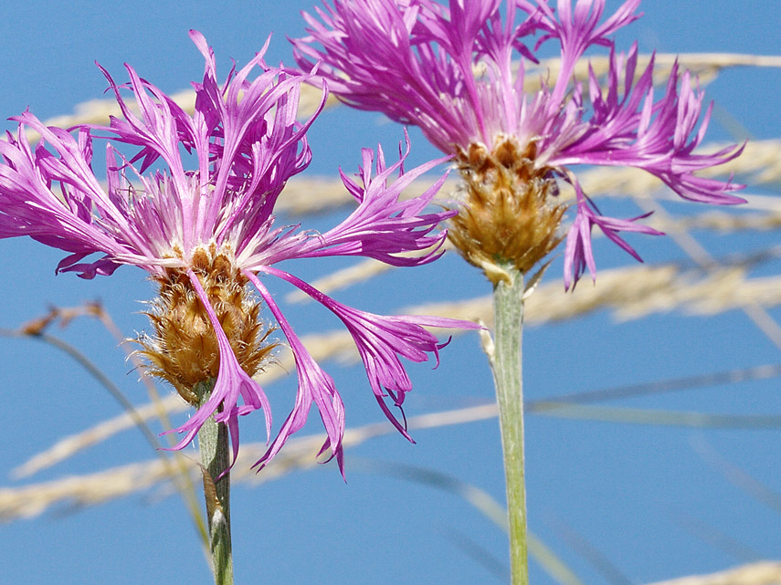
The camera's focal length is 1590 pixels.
Quick one: depth of the flower stem located at (515,476)? In centimetres, please.
Roughly 16.7 cm.
Teleop here, how wide is the brown flower head base located at (195,328) so I can set the jaws? In centimetres, please.
Roughly 1.2 cm.
Depth reading at the brown flower head base located at (195,328)? In centimetres, please.
Roughly 15.3 cm.
